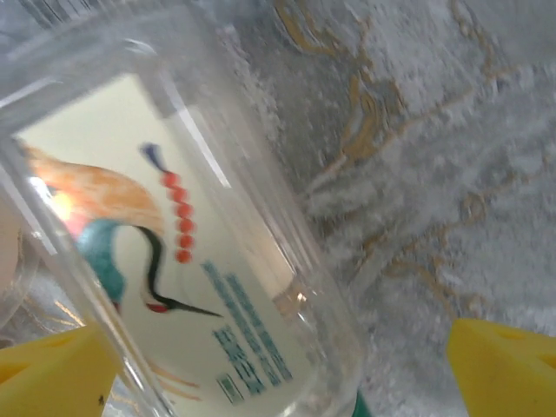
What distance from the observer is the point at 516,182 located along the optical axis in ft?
0.405

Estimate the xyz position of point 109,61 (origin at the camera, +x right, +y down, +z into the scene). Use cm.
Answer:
(-5.7, -5.0, 11.3)

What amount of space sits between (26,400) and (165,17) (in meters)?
0.112

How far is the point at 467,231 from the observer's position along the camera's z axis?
0.127 metres

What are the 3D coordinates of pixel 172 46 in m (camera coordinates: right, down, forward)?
(-0.036, -0.055, 0.114)

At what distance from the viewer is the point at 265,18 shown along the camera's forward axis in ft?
0.370

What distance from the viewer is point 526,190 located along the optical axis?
0.407 feet

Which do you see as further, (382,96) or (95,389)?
(382,96)

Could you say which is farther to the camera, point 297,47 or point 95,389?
point 297,47

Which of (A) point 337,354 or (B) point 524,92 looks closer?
(B) point 524,92

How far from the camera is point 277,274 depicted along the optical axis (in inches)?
5.14

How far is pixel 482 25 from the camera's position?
0.113 m

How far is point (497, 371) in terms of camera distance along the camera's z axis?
0.074 metres

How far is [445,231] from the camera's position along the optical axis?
12.7cm

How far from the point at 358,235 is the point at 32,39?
0.132 meters

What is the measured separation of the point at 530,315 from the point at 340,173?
0.316 ft

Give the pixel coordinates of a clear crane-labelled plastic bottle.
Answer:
(174, 243)

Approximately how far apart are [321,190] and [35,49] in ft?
0.358
